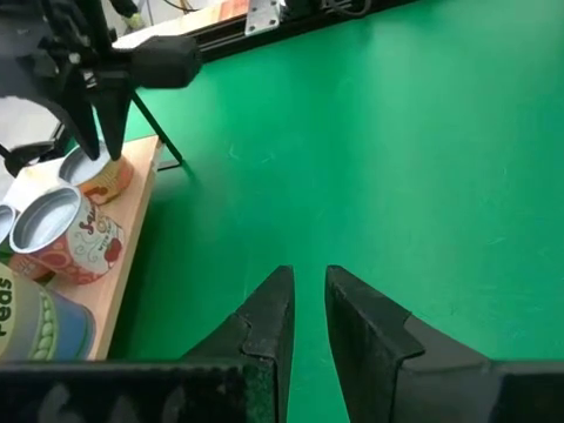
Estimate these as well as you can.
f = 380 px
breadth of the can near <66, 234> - 5.7 centimetres
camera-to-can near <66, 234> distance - 28.0 centimetres
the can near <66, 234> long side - 8.3 centimetres
